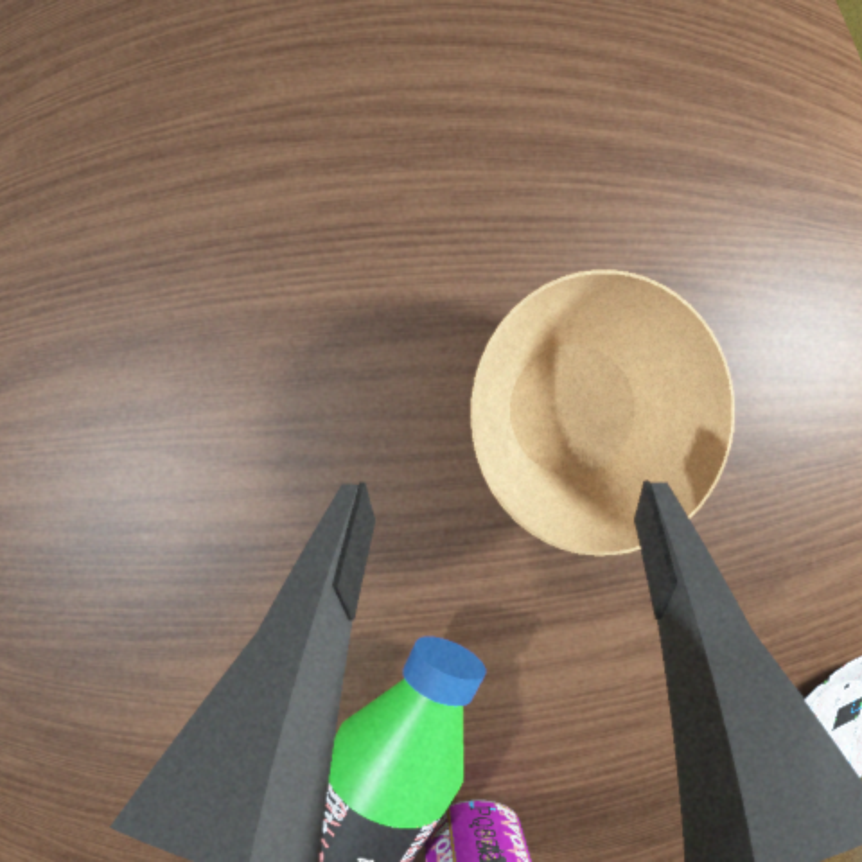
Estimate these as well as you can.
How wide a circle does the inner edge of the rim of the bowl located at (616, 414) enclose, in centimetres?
9 centimeters
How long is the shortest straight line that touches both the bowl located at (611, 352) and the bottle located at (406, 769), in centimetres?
6 centimeters
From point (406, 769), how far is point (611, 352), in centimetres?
19 centimeters
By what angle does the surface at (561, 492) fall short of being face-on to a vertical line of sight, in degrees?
59 degrees
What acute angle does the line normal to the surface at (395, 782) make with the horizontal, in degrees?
65 degrees
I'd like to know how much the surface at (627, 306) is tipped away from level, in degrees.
68 degrees
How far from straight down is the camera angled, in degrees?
4 degrees
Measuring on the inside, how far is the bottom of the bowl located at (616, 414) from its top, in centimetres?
5 centimeters
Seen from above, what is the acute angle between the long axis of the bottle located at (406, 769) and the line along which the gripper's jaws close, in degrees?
65 degrees
